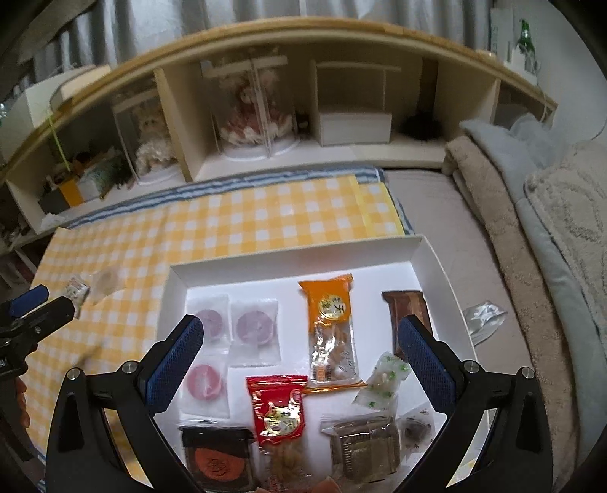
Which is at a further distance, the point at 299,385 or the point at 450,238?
the point at 450,238

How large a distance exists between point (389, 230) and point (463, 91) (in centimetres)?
49.5

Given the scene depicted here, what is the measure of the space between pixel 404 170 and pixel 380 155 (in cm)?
6.1

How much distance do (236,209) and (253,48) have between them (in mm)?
318

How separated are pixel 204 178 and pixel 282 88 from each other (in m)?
0.24

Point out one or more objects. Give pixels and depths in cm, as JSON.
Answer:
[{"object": "tray", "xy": [296, 261], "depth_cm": 27.1}, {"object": "orange packet", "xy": [328, 299], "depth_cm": 23.9}]

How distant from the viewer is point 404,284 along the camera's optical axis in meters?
0.28

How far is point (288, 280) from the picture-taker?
0.28 meters

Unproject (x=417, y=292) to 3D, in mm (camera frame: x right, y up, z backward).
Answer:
(138, -56, -257)

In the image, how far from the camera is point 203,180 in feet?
1.39

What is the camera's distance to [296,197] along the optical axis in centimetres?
36.2

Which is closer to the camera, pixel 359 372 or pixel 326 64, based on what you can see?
pixel 359 372

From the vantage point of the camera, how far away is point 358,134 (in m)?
0.48

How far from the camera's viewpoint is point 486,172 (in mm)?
313

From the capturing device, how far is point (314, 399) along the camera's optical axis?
0.20m

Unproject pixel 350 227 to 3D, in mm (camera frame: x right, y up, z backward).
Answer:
(66, 28, -330)

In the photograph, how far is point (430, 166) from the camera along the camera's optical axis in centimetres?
45.9

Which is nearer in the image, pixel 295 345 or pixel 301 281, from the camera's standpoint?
pixel 295 345
